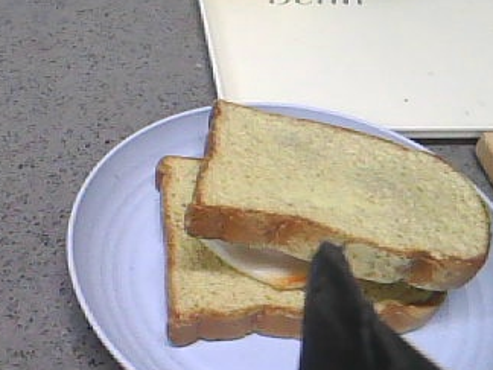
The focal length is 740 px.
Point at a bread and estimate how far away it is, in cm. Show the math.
Pixel: (286, 181)
Edge pixels: (203, 165), (489, 238)
Span in the image = √((489 - 203)² + (238 - 165)²) = 295 px
Physical span ≈ 13.8 cm
Depth = focal length · physical span / span in the image = 740 · 13.8 / 295 = 34.6 cm
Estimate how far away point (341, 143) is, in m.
0.40
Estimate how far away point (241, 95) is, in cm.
51.1
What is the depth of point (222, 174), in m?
0.35
